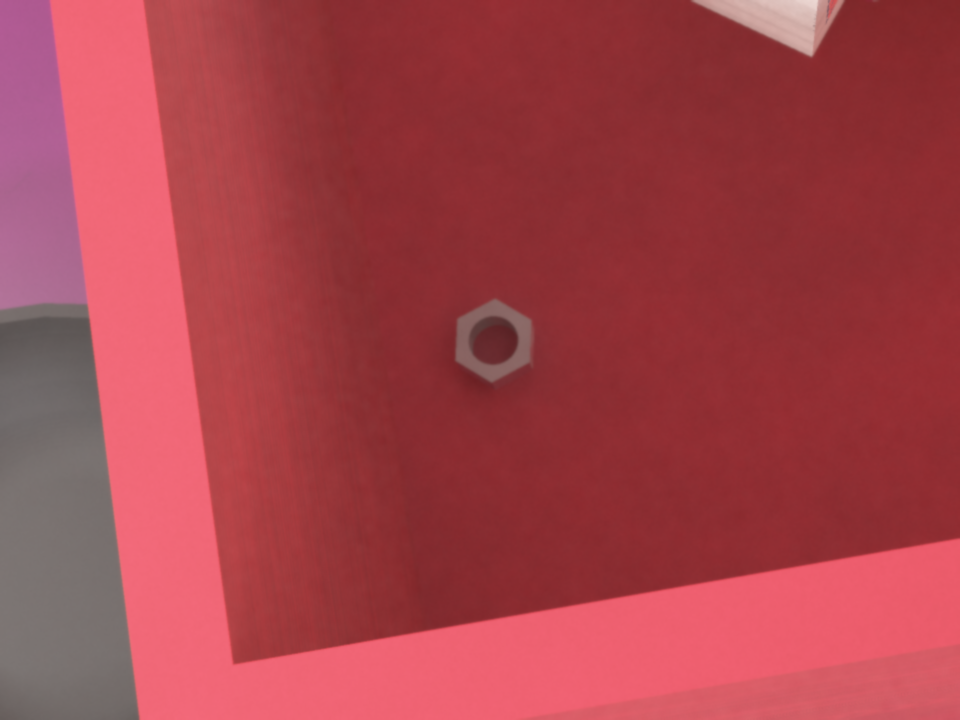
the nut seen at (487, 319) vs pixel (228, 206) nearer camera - pixel (228, 206)
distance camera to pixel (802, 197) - 496 mm
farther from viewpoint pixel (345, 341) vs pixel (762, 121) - pixel (762, 121)
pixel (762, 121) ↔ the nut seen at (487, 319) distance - 76 mm
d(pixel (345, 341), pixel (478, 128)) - 93 mm
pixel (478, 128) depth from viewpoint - 507 mm
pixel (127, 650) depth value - 488 mm
